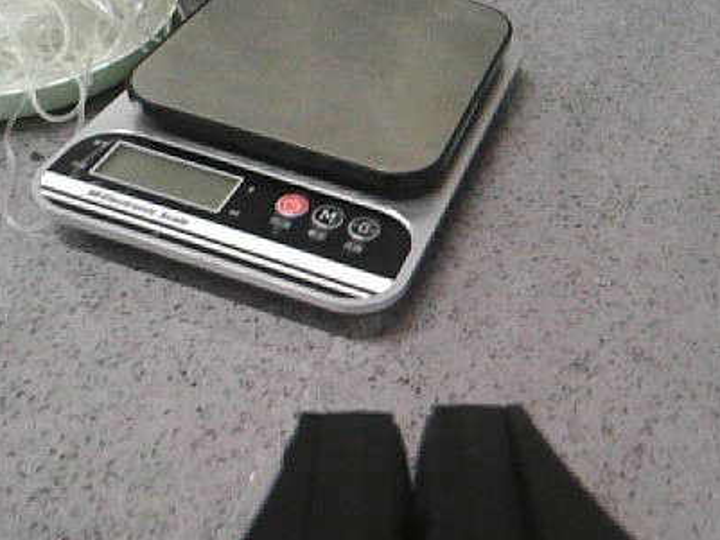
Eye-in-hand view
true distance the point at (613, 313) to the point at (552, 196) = 6.9 cm
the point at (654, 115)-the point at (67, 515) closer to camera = The point at (67, 515)
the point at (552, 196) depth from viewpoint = 38.5 cm
